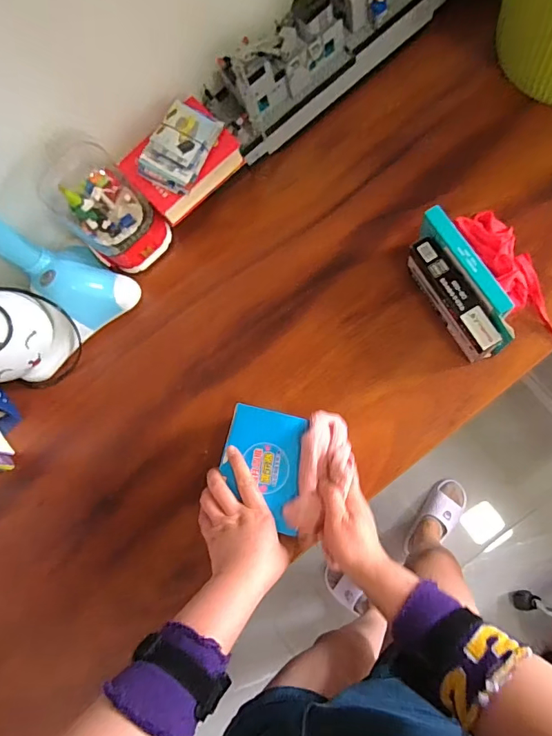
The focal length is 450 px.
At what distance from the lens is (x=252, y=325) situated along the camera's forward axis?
63.4cm

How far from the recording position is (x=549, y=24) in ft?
1.791

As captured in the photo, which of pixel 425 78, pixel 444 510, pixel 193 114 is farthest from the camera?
pixel 444 510

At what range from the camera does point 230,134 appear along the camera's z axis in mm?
609

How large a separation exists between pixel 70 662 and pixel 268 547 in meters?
0.378

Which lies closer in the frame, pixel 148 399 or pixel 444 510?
pixel 148 399

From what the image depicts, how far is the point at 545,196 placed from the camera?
1.962 ft

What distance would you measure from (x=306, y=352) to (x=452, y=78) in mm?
440

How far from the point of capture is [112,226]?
2.055ft

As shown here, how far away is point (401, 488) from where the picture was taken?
1.213 metres

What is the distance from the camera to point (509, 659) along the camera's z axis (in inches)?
12.41

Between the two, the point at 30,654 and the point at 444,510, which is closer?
the point at 30,654

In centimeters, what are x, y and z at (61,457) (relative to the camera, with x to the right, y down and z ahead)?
(-30.6, 13.4, 66.2)

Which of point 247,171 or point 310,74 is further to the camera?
point 247,171

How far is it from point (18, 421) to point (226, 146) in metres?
0.489

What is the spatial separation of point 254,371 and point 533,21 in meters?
0.546

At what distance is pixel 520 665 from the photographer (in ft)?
1.028

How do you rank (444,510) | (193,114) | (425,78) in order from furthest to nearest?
(444,510), (425,78), (193,114)

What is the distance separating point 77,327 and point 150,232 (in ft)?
0.547

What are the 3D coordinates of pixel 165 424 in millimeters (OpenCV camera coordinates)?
(-151, 83, 633)

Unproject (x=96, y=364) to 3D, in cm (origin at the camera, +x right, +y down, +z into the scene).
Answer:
(-25.5, 0.0, 67.2)

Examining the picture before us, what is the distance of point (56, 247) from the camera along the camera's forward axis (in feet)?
2.220

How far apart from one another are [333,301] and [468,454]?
138.0 cm
